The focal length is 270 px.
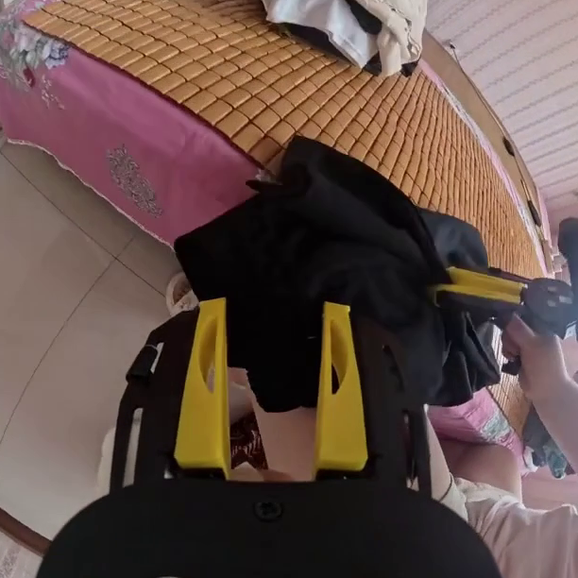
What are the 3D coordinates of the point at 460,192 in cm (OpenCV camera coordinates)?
(41.1, -23.3, 53.7)

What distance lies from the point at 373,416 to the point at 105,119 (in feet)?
1.28

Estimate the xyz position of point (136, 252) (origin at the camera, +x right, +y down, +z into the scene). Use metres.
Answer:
(-0.420, -0.104, 0.656)

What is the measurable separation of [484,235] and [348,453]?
736 millimetres

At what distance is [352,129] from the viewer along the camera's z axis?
363mm

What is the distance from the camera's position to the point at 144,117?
0.24m

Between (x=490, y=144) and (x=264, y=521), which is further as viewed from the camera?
(x=490, y=144)

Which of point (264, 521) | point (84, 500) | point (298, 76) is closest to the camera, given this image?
point (264, 521)

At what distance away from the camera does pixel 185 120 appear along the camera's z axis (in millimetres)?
246

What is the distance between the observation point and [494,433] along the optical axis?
49.8 centimetres

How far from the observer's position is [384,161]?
0.38 meters

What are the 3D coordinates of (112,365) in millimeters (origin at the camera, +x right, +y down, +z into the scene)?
(-461, 196, 583)

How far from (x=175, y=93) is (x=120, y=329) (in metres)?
0.59

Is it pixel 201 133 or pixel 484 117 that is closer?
pixel 201 133

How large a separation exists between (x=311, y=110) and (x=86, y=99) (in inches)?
11.93

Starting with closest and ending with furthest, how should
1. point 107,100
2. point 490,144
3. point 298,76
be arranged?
point 107,100, point 298,76, point 490,144

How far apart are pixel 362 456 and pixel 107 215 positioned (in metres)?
0.82

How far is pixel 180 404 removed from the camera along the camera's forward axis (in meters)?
0.07

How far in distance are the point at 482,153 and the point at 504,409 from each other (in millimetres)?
851

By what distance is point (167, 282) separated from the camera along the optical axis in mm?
686

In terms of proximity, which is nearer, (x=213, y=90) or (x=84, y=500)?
(x=213, y=90)

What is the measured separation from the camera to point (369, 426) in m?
0.07

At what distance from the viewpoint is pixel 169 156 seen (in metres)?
0.27
